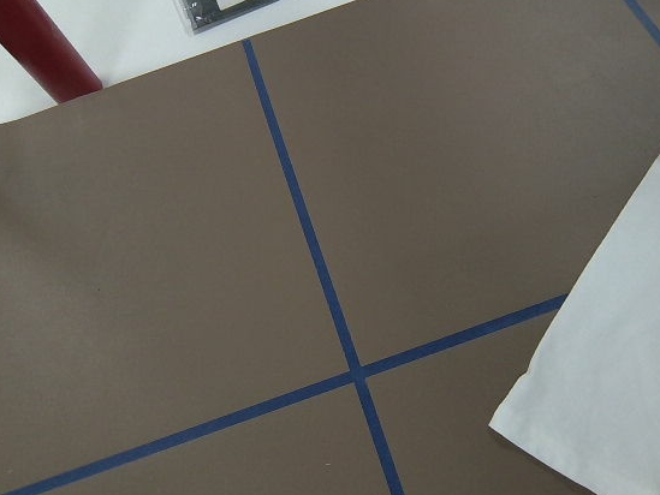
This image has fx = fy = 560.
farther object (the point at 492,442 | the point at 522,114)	The point at 522,114
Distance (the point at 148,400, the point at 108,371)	2 inches
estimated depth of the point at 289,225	21 inches
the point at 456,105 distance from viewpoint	22 inches
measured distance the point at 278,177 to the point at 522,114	10 inches
